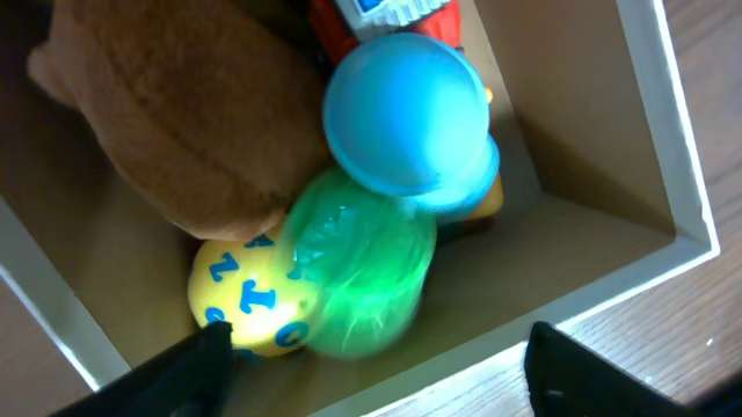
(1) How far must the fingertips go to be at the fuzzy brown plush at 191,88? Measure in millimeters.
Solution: 89 mm
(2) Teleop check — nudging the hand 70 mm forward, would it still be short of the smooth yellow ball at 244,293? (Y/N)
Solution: N
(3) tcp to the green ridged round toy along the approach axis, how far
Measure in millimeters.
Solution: 36 mm
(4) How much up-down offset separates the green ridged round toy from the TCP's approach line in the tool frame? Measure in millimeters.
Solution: Up 10 mm
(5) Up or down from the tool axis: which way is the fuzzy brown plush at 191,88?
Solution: Up
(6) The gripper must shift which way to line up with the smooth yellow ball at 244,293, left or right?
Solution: Left
